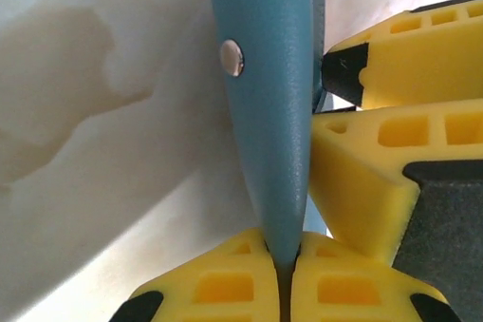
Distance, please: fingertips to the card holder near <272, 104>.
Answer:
about 4.5 cm
